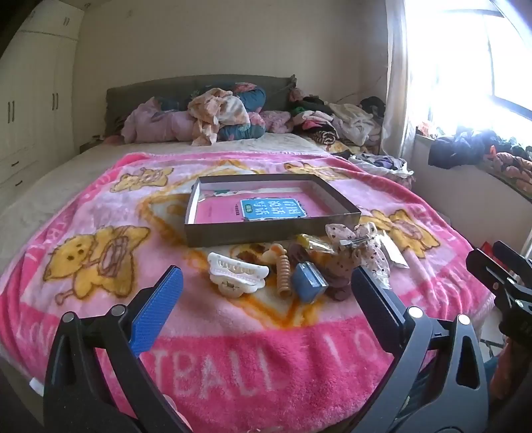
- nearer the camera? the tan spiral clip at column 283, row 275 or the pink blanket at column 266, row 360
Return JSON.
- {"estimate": "pink blanket"}
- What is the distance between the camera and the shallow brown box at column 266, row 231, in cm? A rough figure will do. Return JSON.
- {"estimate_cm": 31}
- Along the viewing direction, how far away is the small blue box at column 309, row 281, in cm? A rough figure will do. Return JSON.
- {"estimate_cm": 22}
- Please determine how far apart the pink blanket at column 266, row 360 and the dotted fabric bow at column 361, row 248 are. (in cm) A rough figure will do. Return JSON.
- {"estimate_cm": 18}
